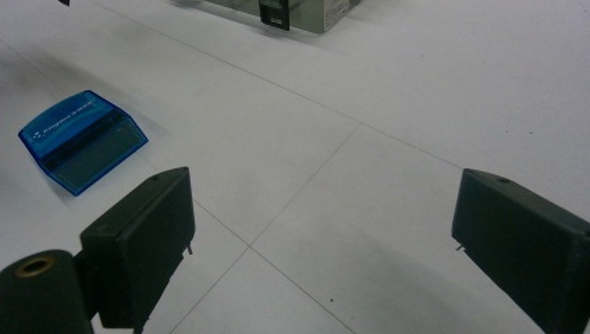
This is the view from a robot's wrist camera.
In this picture, how far from the camera is the surface at <416, 124> in centimetres? Tell me briefly. Roughly 17.1 centimetres.
How far is the surface at <503, 106> from me, looking through this camera in centimetres? Tell me briefly. Close to 17.2 centimetres.
So how far away from us is the surface at <139, 73> in this picture in centimetres? Tell me briefly. Depth: 23.3 centimetres.
camera to the surface at <187, 42> distance pls
I need it in centimetres. Tell me briefly. About 25.1 centimetres.
Camera-to-surface at <441, 85> range in centimetres? Answer in a sentence. That's 18.7 centimetres.
Checking: how far is the surface at <503, 106> from the surface at <441, 85> in centimetres? Tell me briefly. About 3.6 centimetres.
what's the real distance the surface at <84, 42> to the surface at <331, 149>
I need it in centimetres. Answer in a sentence. I get 25.7 centimetres.
